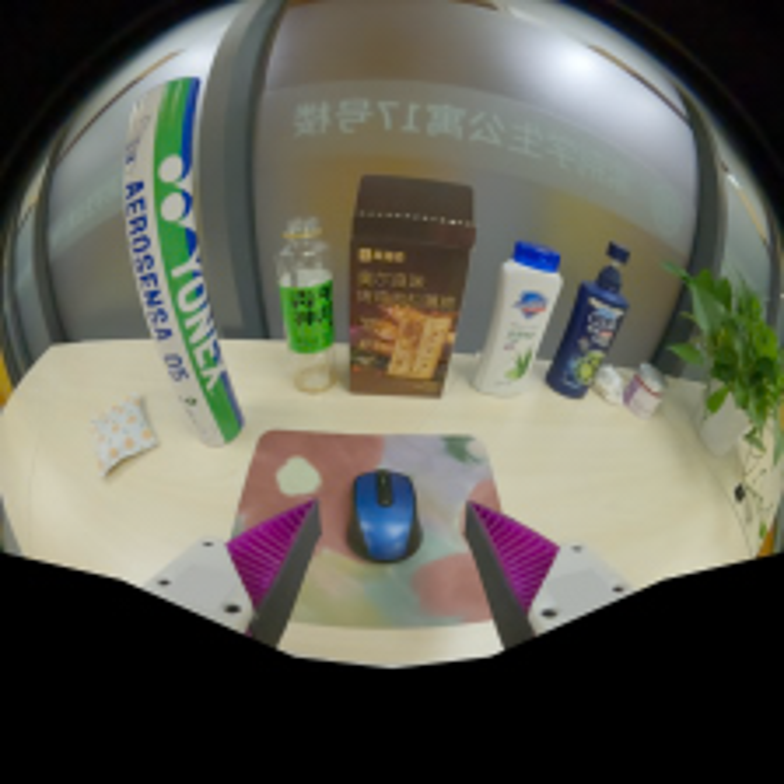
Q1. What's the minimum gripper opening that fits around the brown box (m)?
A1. 0.109 metres wide.

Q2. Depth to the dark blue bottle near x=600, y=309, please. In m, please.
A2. Roughly 0.314 metres from the viewpoint.

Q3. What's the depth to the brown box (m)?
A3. Approximately 0.260 metres.

